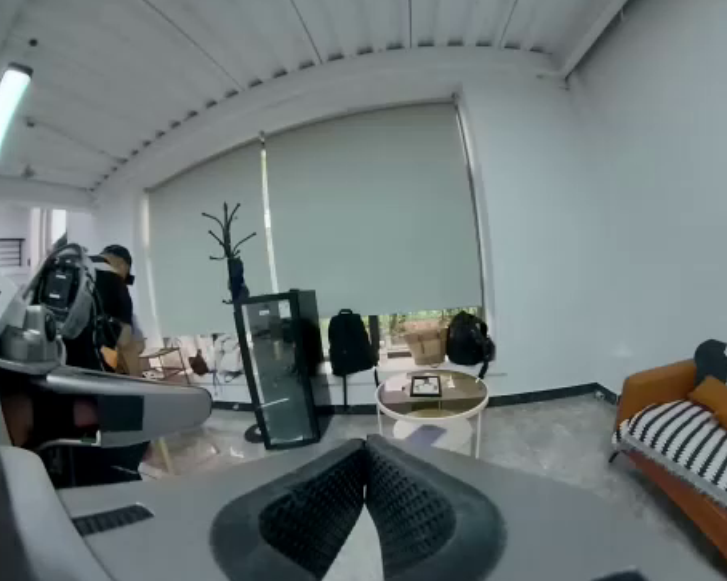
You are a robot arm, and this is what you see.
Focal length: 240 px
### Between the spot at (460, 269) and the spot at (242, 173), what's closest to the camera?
the spot at (460, 269)

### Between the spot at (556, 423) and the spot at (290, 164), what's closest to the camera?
the spot at (556, 423)

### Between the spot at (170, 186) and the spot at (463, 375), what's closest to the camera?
the spot at (463, 375)

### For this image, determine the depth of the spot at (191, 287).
about 2.34m

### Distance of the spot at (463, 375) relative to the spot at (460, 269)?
about 0.89m

